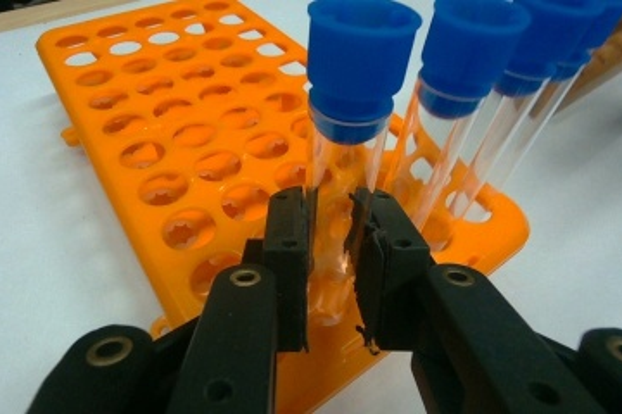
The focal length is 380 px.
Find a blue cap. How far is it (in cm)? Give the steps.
Pixel: (477, 26)
Endpoints: (426, 45), (502, 66)
Apparent span = √((502 - 426)² + (66 - 45)²) = 79 px
Actual span ≈ 1.2 cm
Depth = focal length · actual span / apparent span = 380 · 1.2 / 79 = 5.8 cm
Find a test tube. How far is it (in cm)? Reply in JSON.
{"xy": [353, 54], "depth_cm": 5.2}
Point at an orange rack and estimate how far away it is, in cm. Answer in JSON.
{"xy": [178, 75], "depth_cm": 18.9}
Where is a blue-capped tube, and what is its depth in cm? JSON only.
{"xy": [498, 152], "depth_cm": 10.1}
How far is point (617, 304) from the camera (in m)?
0.166
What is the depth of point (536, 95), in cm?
8.6
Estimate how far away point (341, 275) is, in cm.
8.6
